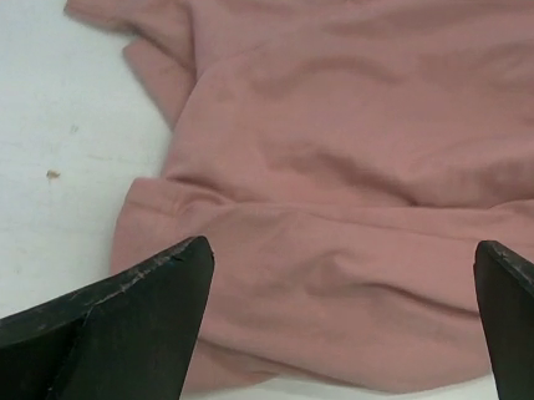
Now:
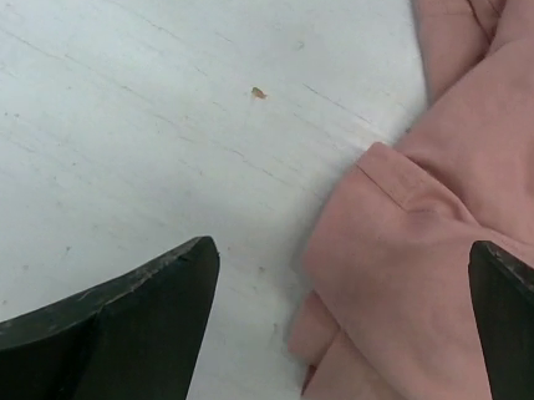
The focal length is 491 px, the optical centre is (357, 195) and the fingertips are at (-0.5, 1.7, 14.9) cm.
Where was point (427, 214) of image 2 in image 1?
[191, 212]
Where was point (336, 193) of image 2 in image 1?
[119, 227]
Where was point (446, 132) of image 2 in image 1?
[186, 149]
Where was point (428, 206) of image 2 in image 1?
[192, 206]
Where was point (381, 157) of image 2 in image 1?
[144, 187]
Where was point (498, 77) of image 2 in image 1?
[208, 98]
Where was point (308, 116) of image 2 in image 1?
[95, 177]
